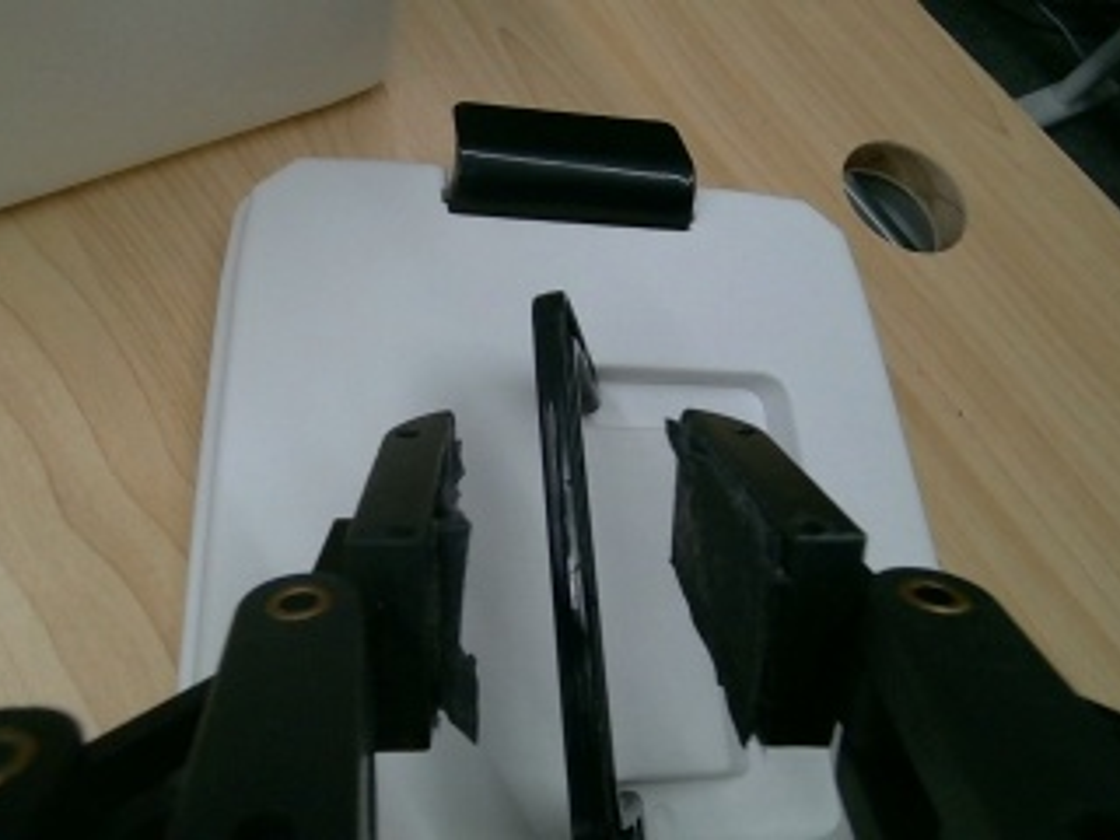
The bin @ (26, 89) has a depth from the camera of 18 centimetres.
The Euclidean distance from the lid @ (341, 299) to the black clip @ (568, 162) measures 7 centimetres.
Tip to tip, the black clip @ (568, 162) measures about 7 centimetres.
